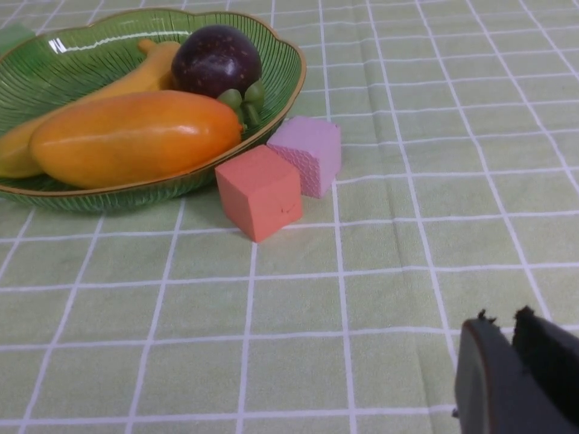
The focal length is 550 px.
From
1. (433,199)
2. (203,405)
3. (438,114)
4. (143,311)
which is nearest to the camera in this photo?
(203,405)

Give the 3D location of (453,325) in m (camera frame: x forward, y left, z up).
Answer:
(0.262, -0.078, -0.052)

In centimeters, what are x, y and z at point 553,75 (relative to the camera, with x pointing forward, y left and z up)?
(42.5, -20.3, 10.9)

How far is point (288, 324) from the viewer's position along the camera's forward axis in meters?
0.269

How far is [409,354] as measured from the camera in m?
0.252

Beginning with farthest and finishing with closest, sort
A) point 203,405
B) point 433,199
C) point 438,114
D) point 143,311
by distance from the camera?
point 438,114 → point 433,199 → point 143,311 → point 203,405

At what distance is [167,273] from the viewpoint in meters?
0.302

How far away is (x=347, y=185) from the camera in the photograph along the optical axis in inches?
13.58

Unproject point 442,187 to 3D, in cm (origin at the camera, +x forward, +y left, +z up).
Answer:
(33.8, -9.5, 1.8)

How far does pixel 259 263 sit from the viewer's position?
0.302 meters

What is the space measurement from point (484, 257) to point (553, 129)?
13.6 centimetres

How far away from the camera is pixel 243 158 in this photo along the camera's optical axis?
0.316 m

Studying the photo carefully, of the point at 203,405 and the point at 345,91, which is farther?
the point at 345,91

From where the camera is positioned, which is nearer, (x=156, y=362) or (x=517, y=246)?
(x=156, y=362)

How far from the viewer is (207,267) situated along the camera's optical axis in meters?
0.302

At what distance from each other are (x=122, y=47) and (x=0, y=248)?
0.215m

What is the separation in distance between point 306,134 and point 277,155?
0.027 m

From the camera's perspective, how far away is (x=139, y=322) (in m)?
0.277

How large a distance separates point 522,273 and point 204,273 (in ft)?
0.548

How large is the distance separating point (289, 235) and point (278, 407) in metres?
0.107

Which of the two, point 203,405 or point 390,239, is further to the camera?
point 390,239

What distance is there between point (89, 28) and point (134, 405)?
1.115ft

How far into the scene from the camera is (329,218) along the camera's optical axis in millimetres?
324
